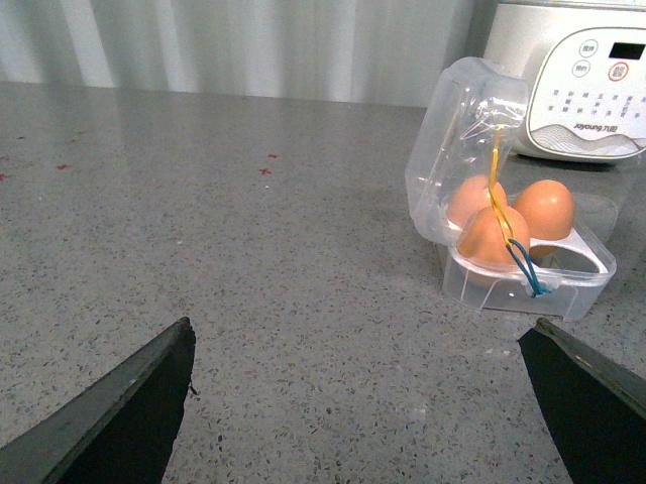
### Is the egg at <476, 202> less than 90 millimeters from where the fingers end? True or false?
False.

